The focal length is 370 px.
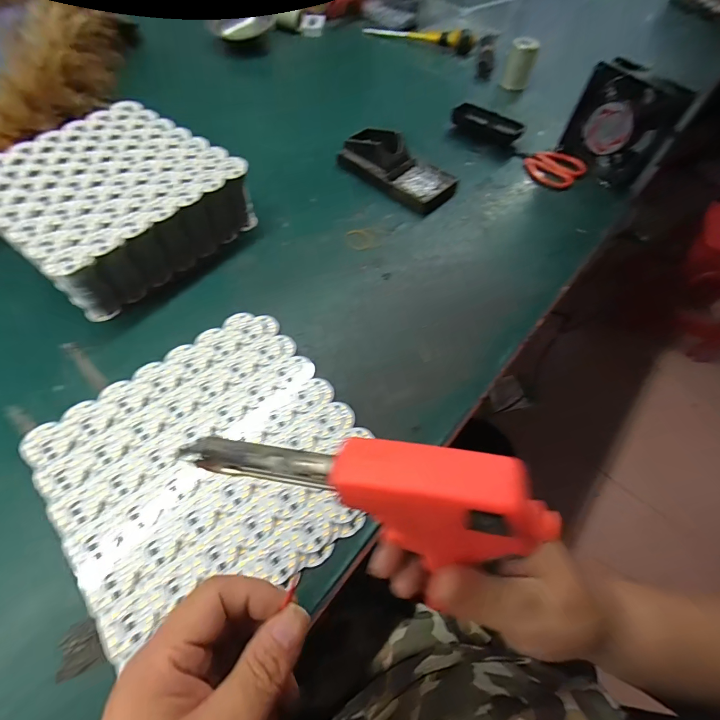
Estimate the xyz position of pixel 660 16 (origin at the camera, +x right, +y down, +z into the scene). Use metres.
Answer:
(0.889, -1.015, 1.091)

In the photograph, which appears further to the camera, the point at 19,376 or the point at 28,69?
the point at 28,69

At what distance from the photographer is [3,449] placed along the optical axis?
0.30 metres

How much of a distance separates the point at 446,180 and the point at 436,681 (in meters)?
0.55

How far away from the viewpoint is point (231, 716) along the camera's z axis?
0.15 m

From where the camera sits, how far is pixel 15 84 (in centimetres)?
48.3

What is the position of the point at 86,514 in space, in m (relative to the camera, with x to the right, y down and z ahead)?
(-0.204, 0.115, 0.275)

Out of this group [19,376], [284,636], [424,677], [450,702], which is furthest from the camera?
[19,376]

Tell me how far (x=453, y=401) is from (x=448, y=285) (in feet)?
0.51

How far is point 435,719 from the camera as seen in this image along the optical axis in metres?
0.26

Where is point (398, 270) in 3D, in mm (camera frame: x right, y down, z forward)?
(45, -105, 432)

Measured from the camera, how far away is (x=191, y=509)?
0.912ft

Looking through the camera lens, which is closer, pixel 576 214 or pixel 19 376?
pixel 19 376

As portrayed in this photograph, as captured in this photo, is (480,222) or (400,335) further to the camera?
(480,222)

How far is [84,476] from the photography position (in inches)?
11.34

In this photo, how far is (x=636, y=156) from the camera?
0.50 meters

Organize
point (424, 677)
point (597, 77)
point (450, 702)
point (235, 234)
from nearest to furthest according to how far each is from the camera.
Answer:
point (450, 702)
point (424, 677)
point (235, 234)
point (597, 77)

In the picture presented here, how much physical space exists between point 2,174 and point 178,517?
396 mm

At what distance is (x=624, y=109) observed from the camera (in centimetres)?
47.9

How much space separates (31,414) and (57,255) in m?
0.14

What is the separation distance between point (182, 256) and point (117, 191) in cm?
8.1

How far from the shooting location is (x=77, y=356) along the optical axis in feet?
1.14

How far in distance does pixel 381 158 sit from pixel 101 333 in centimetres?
39.6
